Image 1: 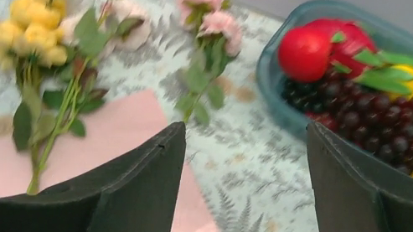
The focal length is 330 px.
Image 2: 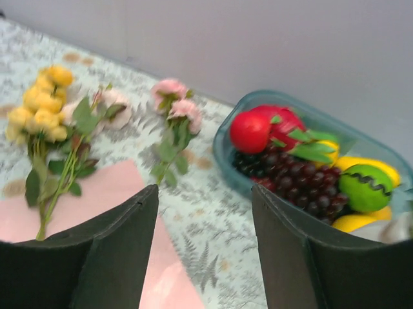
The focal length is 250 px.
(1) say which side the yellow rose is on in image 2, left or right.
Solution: left
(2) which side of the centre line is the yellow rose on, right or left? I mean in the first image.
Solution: left
